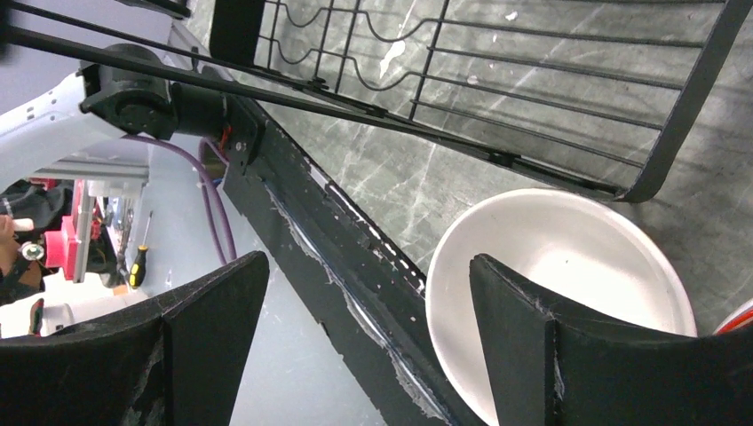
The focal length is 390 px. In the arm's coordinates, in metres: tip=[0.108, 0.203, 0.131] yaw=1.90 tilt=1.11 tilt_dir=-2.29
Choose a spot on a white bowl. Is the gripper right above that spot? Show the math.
White bowl: at (568, 284)
Where the gripper would land: (517, 244)
Gap right in the image ~ 0.030 m
Gap up in the image ~ -0.021 m
Image right, in the arm's axes = (cos(yaw), sin(yaw)) = (cos(1.90), sin(1.90)) = (-0.323, 0.946)
Image up, in the arm's axes = (-sin(yaw), cos(yaw)) = (-0.946, -0.323)
Move = gap right * image right + gap up * image up = 0.030 * (-0.323, 0.946) + (-0.021) * (-0.946, -0.323) = (0.010, 0.035) m
Target = tip + move = (0.108, 0.203) + (0.010, 0.035) = (0.118, 0.238) m
Distance to move = sqrt(0.010**2 + 0.035**2) = 0.036 m
Lined up (within 0.02 m)? 0.036 >= 0.02, so no
